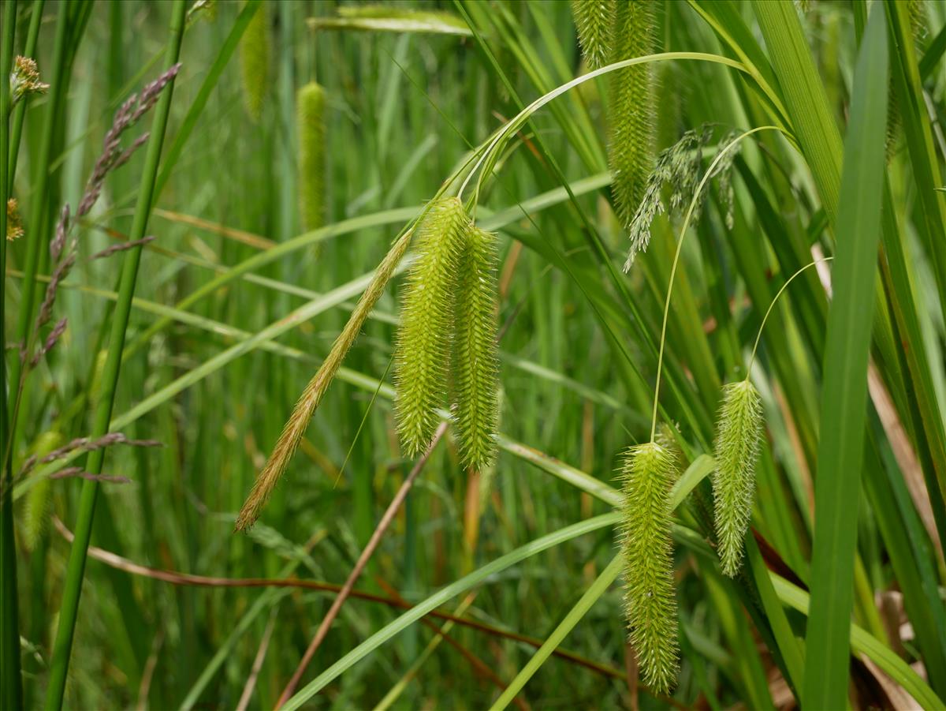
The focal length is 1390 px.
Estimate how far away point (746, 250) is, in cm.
35.2
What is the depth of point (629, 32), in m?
0.270
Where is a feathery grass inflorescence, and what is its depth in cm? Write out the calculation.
Pixel: (317, 388)
Edge pixels: (237, 530), (407, 232)
Size in pixels = √((407 − 237)² + (530 − 232)²) = 343 px
Real size ≈ 5.7 cm
Distance from the camera = focal length × real size / size in pixels = 1390 × 5.7 / 343 = 23.1 cm
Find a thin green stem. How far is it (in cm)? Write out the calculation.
Pixel: (678, 248)
Edge pixels: (653, 439), (749, 129)
Size in pixels = √((749 − 653)² + (439 − 129)²) = 325 px
Real size ≈ 6.3 cm
Distance from the camera = focal length × real size / size in pixels = 1390 × 6.3 / 325 = 26.9 cm
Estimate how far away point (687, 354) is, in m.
0.338
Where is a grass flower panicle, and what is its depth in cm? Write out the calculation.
Pixel: (649, 562)
Edge pixels: (643, 444), (658, 692)
Size in pixels = √((658 − 643)² + (692 − 444)²) = 248 px
Real size ≈ 4.4 cm
Distance from the camera = focal length × real size / size in pixels = 1390 × 4.4 / 248 = 24.7 cm
